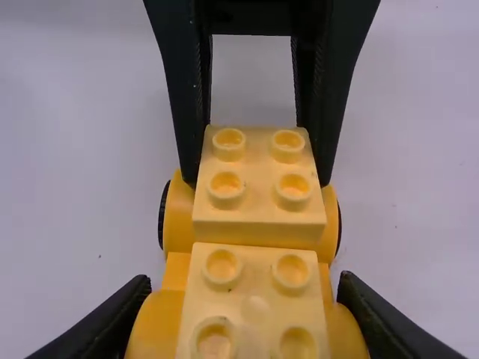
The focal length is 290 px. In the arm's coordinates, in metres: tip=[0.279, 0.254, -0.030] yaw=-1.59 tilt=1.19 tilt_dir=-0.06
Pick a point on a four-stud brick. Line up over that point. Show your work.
Four-stud brick: pixel (259, 215)
Spot straight below the gripper: (242, 290)
Offset right in the picture ≈ 0.001 m
Offset up in the picture ≈ 0.005 m
Picture right, in the arm's axes = (cos(yaw), sin(yaw)) = (cos(-1.59), sin(-1.59)) = (-0.019, -1.000)
Picture up, in the arm's axes = (-sin(yaw), cos(yaw)) = (1.000, -0.019)
Move = offset right × picture right + offset up × picture up = 0.001 × (-0.019, -1.000) + 0.005 × (1.000, -0.019) = (0.005, -0.001) m
New position = tip + move = (0.279, 0.254) + (0.005, -0.001) = (0.284, 0.253) m
Distance to move = √(0.005² + (-0.001)²) = 0.005 m
Lined up before the move (within 0.02 m)? 0.005 < 0.02, so yes
